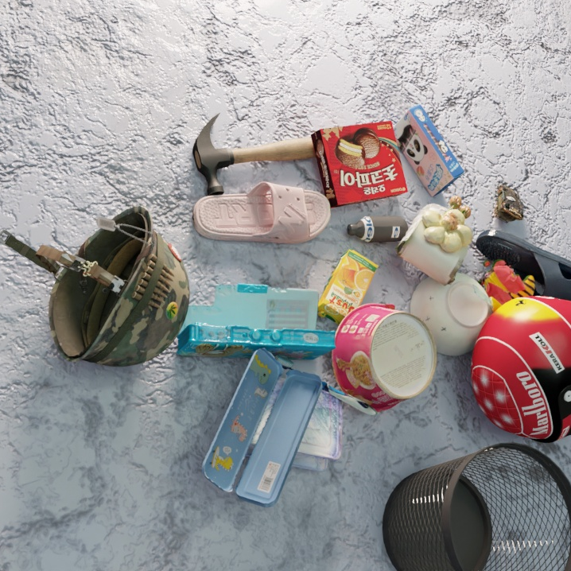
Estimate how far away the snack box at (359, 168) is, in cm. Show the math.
Edge pixels: (319, 169), (400, 155)
Actual span ~ 14.7 cm
Apparent span = sqrt((400 - 319)**2 + (169 - 155)**2) = 82 px
Focal length ~ 730 px
Depth = focal length * actual span / apparent span = 730 * 14.7 / 82 = 130.9 cm
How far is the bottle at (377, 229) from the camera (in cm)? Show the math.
Edge pixels: (346, 229), (407, 229)
Actual span ~ 10.8 cm
Apparent span = 407 - 346 = 61 px
Depth = focal length * actual span / apparent span = 730 * 10.8 / 61 = 129.2 cm
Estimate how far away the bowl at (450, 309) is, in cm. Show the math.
Edge pixels: (458, 273), (458, 355)
Actual span ~ 14.5 cm
Apparent span = 355 - 273 = 82 px
Depth = focal length * actual span / apparent span = 730 * 14.5 / 82 = 129.1 cm
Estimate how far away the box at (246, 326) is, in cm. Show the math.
Edge pixels: (180, 330), (334, 334)
Actual span ~ 23.6 cm
Apparent span = sqrt((334 - 180)**2 + (334 - 330)**2) = 154 px
Depth = focal length * actual span / apparent span = 730 * 23.6 / 154 = 111.9 cm
